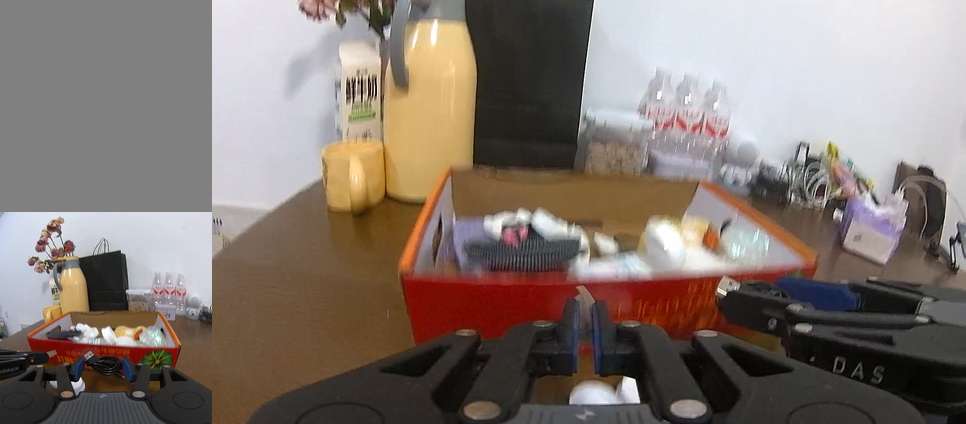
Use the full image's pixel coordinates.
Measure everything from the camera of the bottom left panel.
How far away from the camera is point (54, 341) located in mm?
223

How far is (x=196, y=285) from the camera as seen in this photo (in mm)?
522

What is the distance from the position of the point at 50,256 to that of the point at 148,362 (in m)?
0.926

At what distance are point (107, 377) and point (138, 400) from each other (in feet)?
0.593

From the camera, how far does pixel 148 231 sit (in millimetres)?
526

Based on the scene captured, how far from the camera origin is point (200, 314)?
51.9 cm

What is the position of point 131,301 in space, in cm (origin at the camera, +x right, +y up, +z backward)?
(11.9, 7.8, -56.5)

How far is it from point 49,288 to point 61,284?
0.454 meters

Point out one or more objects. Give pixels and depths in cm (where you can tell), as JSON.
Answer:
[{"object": "snack jar", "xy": [138, 300], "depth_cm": 54.7}, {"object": "red cardboard box", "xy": [103, 352], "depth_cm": 20.4}, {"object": "coiled black USB cable", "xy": [103, 364]}]

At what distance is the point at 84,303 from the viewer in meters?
0.572

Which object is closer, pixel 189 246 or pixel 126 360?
pixel 126 360

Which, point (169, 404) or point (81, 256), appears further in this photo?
point (81, 256)

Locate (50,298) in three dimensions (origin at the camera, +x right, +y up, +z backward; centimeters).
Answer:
(-44.8, 16.4, -91.0)

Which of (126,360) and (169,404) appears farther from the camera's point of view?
(126,360)

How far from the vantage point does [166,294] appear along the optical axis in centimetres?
56.1

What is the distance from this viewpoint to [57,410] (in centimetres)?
3.8

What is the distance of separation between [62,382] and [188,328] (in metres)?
0.499

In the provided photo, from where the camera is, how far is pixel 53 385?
7.33 inches
